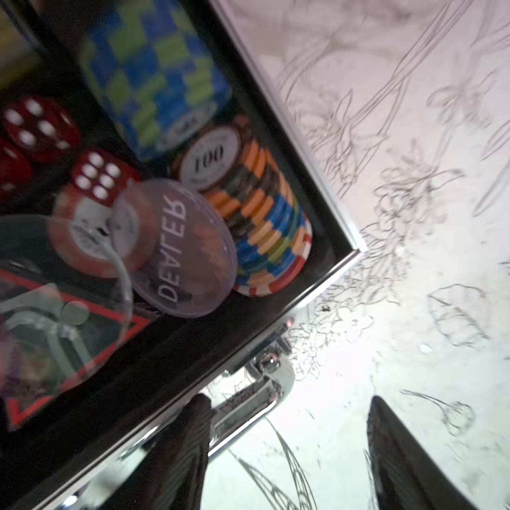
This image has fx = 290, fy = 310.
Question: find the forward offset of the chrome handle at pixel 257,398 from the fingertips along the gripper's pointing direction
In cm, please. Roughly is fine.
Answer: 3 cm.

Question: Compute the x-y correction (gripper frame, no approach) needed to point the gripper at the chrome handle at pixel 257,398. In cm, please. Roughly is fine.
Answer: Left 2 cm, down 4 cm.

